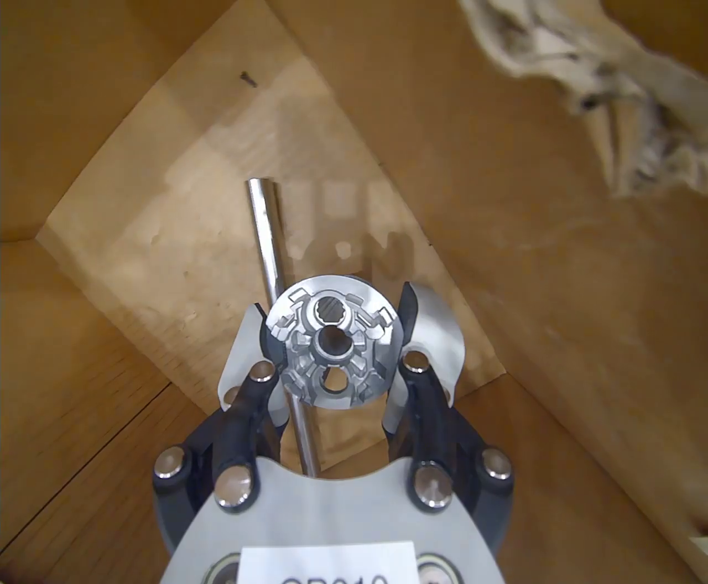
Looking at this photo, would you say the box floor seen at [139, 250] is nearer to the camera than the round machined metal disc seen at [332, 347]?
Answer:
no
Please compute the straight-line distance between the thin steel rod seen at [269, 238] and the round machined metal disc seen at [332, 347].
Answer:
8.7 cm
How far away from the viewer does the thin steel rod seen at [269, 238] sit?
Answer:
15.9 cm
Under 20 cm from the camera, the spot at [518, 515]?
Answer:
yes
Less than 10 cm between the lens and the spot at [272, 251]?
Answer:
no
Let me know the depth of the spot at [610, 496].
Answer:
10.5 cm
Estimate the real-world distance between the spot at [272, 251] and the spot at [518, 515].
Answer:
18.9 cm
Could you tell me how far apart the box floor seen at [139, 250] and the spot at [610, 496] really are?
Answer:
29.0 cm
